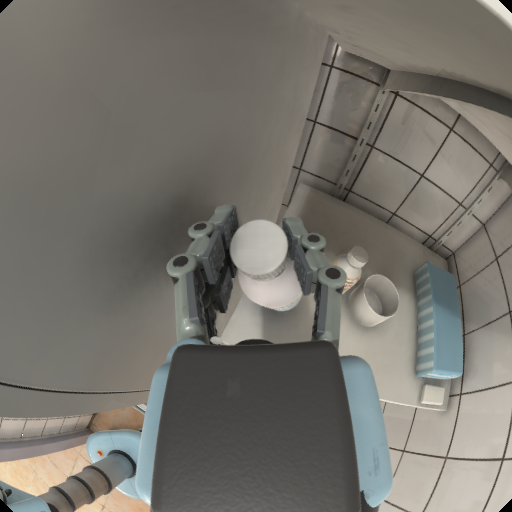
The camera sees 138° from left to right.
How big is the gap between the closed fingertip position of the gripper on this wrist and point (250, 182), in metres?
0.124

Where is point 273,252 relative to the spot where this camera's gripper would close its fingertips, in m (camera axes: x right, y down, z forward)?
(0.007, 0.011, -0.021)

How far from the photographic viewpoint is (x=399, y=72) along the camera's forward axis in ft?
0.639

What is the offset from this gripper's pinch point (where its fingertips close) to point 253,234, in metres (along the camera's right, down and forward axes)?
(-0.005, 0.000, -0.016)

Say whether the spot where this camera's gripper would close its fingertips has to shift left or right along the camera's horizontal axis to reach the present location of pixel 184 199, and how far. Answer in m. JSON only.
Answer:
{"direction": "left", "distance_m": 0.049}

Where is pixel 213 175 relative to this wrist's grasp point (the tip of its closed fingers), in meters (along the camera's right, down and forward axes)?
(-0.035, -0.047, 0.004)

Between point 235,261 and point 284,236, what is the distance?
3.3cm

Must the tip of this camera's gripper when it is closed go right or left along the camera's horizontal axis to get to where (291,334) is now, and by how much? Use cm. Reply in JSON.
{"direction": "right", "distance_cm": 6.0}

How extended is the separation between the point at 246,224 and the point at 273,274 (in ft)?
0.116

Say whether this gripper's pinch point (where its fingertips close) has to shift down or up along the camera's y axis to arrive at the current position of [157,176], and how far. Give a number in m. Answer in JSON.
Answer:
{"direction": "up", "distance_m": 0.026}

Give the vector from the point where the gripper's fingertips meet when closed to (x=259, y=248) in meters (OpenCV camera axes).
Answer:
(-0.001, 0.009, -0.019)

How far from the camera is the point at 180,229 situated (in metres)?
0.139

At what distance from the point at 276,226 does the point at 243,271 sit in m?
0.034

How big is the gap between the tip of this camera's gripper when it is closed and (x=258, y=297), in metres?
0.058

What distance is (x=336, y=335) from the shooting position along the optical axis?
0.078 meters

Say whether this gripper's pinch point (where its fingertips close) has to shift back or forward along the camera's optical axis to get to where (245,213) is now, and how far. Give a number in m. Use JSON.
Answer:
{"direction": "forward", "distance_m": 0.140}

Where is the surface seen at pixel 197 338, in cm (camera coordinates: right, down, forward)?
(-2.0, 2.9, 6.9)

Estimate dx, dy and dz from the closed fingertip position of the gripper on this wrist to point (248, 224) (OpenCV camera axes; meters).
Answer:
(-0.008, -0.006, -0.013)

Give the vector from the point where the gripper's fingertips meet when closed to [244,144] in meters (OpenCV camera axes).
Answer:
(-0.013, -0.087, 0.029)

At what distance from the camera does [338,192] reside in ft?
1.863
